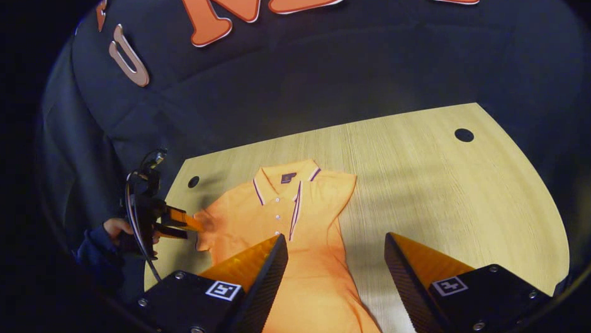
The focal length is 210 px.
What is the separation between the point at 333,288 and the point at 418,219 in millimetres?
202

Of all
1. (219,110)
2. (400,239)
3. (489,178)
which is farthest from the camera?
(219,110)

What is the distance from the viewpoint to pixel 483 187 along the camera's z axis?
0.265 meters

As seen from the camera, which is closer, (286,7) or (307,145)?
(286,7)

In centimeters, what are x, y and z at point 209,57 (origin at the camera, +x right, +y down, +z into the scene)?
(-22.9, -29.4, 40.1)

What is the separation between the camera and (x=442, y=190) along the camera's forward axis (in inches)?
12.30

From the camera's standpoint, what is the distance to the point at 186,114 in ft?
1.917

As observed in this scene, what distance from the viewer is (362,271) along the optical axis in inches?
11.04

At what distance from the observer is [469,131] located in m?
0.362

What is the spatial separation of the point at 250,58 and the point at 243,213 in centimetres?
40.5

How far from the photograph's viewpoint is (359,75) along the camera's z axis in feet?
1.347

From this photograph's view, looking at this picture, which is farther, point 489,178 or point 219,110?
point 219,110

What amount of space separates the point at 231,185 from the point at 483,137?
69.3cm

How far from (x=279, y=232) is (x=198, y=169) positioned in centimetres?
46.7

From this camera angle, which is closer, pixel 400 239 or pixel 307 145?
pixel 400 239

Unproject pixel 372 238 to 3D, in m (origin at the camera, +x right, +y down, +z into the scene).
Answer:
(0.128, 0.146, 0.314)

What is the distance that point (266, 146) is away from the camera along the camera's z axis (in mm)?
638

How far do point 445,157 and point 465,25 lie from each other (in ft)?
1.190

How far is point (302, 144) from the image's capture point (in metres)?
0.579

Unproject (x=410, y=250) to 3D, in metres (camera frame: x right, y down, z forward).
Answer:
(0.071, 0.063, 0.104)

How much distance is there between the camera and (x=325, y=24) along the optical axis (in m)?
0.309

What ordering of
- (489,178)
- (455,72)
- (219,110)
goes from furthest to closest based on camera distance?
(219,110), (455,72), (489,178)

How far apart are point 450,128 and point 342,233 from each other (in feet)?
1.315
